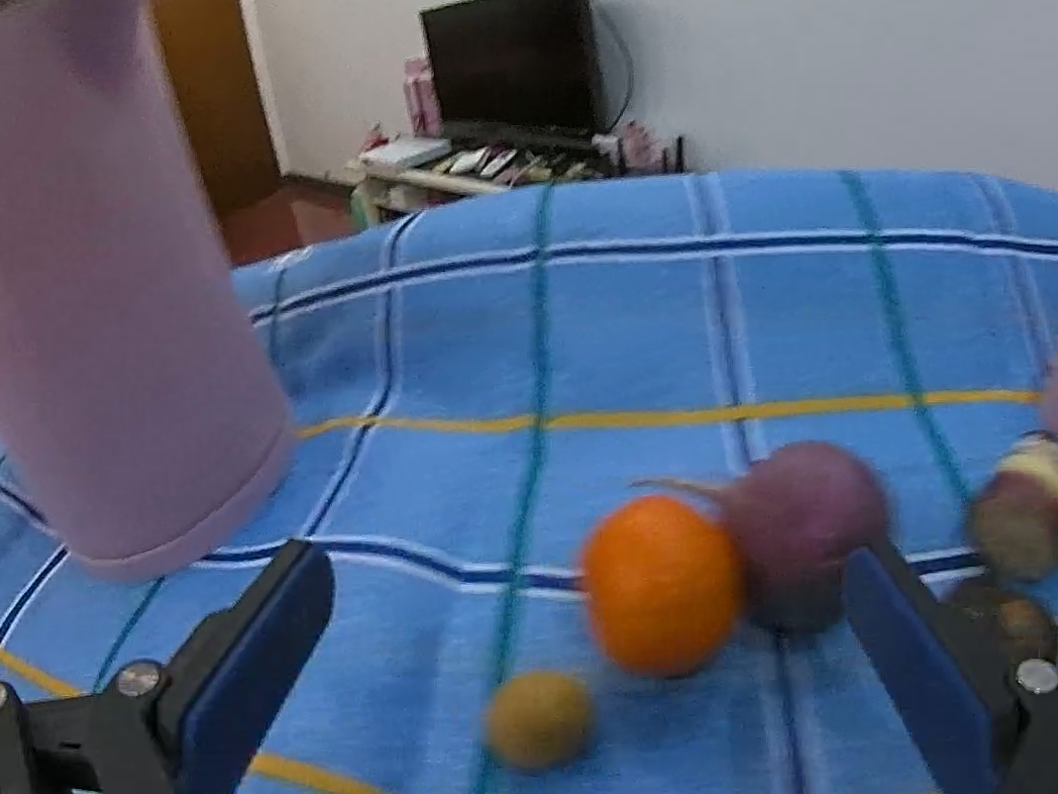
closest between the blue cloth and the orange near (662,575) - the orange
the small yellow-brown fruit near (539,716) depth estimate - 5 inches
